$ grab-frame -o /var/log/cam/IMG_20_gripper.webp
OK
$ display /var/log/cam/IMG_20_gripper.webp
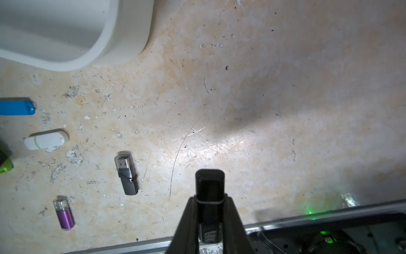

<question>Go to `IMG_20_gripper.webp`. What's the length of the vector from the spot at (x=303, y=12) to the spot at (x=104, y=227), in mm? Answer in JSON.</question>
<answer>{"value_mm": 362}</answer>
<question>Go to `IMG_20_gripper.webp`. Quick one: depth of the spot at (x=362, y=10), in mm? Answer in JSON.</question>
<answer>{"value_mm": 128}</answer>
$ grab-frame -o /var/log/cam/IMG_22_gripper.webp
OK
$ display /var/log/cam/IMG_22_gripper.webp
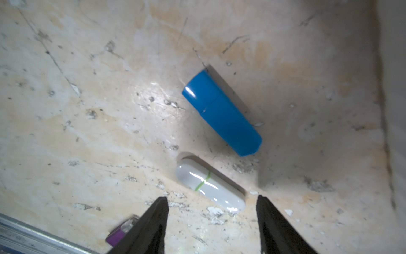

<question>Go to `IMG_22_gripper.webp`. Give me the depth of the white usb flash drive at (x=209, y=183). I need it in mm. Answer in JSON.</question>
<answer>{"value_mm": 98}</answer>
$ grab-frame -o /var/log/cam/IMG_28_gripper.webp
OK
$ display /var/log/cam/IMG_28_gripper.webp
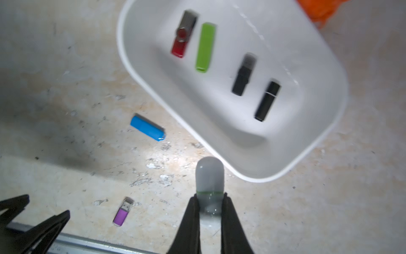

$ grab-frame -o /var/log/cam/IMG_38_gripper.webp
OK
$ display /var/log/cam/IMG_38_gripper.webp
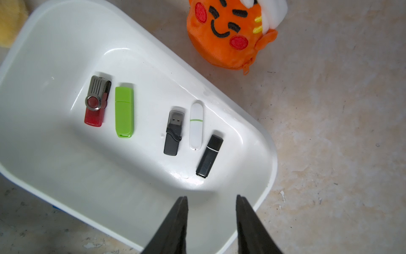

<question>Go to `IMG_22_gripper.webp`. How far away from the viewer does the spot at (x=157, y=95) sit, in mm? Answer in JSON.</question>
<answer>{"value_mm": 81}</answer>
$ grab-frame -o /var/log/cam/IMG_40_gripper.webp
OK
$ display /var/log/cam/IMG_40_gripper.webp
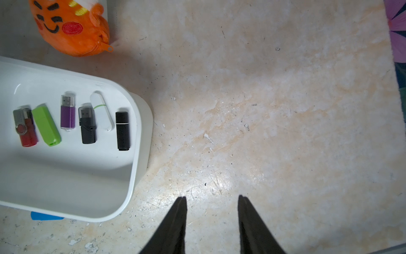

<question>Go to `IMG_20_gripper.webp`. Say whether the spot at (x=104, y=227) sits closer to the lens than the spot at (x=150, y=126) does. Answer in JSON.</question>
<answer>{"value": false}</answer>
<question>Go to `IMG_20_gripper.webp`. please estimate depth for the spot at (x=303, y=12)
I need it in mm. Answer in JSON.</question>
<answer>{"value_mm": 132}</answer>
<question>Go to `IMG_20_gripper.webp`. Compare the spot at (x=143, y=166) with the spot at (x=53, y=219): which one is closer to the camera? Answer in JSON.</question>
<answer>{"value": "spot at (x=143, y=166)"}</answer>
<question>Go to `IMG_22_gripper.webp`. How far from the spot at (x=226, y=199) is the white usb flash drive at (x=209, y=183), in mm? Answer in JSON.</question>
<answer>{"value_mm": 18}</answer>
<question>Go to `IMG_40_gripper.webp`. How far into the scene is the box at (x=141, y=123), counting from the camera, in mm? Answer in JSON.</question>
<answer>{"value_mm": 165}</answer>
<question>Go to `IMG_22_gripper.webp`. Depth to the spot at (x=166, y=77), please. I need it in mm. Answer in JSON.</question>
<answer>{"value_mm": 77}</answer>
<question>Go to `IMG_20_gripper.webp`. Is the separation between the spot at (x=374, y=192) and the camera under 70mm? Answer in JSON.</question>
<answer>{"value": false}</answer>
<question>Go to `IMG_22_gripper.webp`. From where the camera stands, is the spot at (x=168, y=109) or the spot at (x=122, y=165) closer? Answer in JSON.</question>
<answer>{"value": "spot at (x=168, y=109)"}</answer>
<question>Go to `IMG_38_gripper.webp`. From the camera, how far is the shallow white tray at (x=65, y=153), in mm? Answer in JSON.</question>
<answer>{"value_mm": 164}</answer>
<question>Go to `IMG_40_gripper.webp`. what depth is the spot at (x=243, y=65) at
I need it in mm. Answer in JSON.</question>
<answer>{"value_mm": 221}</answer>
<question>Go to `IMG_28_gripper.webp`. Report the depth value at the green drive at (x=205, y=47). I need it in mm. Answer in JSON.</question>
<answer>{"value_mm": 193}</answer>
